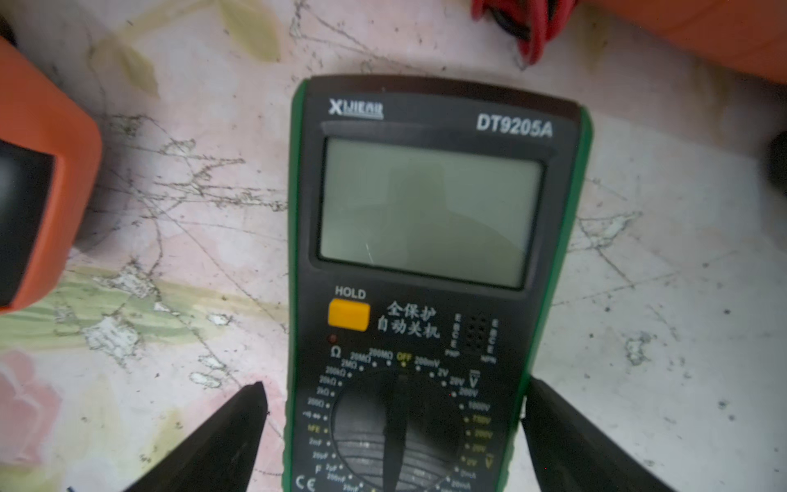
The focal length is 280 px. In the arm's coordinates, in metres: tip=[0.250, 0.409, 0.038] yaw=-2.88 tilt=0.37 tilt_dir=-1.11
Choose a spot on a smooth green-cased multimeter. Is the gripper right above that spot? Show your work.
Smooth green-cased multimeter: pixel (438, 169)
Where the gripper would land: (390, 399)
Error right in the image ≈ 0.014 m
Error up in the image ≈ 0.071 m
Image right, in the arm's axes = (cos(yaw), sin(yaw)) = (cos(-2.88), sin(-2.88)) = (-0.966, -0.259)
Image up, in the arm's axes = (-sin(yaw), cos(yaw)) = (0.259, -0.966)
Move = error right * image right + error up * image up = 0.014 * (-0.966, -0.259) + 0.071 * (0.259, -0.966) = (0.005, -0.072) m
New position = tip + move = (0.250, 0.409) + (0.005, -0.072) = (0.255, 0.337) m
Distance to move = sqrt(0.005^2 + (-0.072)^2) = 0.072 m
Lined up (within 0.02 m)? 0.072 >= 0.02, so no
